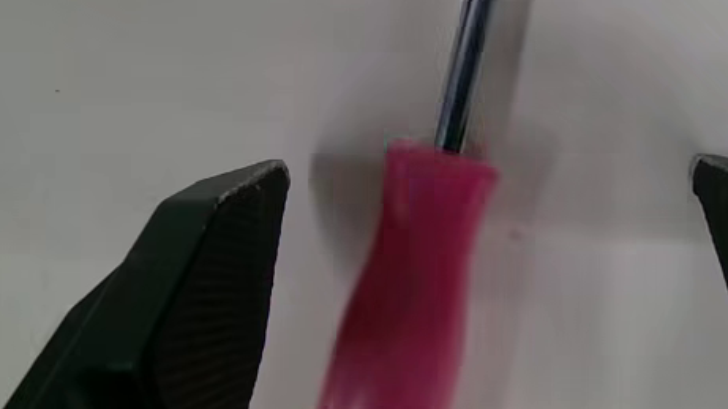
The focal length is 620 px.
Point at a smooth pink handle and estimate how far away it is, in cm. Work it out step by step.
Position in the image: (394, 365)
Edge pixels: (344, 322), (462, 351)
Apparent size = √((462 - 344)² + (351 - 322)²) = 122 px
Real size ≈ 1.9 cm
Depth = focal length × real size / apparent size = 620 × 1.9 / 122 = 9.7 cm
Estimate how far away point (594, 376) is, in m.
0.10
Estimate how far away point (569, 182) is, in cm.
10.0
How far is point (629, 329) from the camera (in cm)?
9.9
